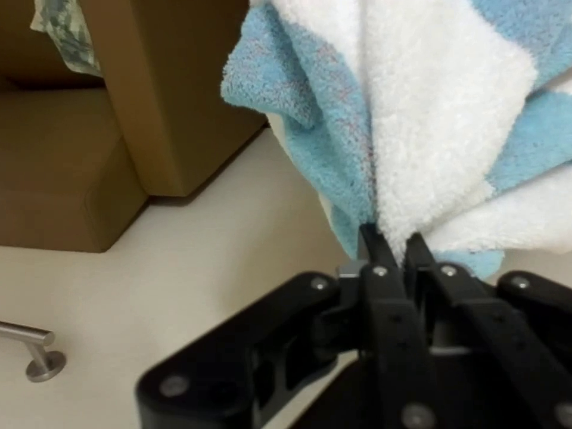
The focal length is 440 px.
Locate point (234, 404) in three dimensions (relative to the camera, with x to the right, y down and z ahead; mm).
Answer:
(-10, 38, 87)

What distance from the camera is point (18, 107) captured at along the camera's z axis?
44.30 inches

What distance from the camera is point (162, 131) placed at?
0.883 m

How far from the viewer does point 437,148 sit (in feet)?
0.484

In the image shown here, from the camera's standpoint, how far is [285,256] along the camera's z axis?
31.29 inches

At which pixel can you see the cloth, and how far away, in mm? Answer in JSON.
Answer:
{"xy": [442, 119], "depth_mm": 148}

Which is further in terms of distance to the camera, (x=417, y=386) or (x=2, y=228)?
(x=2, y=228)

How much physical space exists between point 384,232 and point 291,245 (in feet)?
2.207

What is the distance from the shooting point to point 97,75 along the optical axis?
1.109 meters

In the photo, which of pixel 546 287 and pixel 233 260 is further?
pixel 233 260

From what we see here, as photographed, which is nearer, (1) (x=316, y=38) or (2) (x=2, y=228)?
(1) (x=316, y=38)

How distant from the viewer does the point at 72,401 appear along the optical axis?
570 millimetres

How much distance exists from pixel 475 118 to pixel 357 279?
7.1 cm

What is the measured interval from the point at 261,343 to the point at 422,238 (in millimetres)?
79

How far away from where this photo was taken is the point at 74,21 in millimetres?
1012

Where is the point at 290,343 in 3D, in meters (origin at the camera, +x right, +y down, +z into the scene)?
(0.001, 0.034, 0.116)

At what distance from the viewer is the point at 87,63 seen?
1081 mm

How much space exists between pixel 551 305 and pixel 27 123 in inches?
45.93
